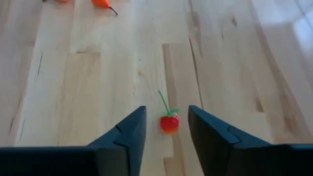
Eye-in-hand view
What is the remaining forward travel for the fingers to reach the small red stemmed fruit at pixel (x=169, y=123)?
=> 63 mm
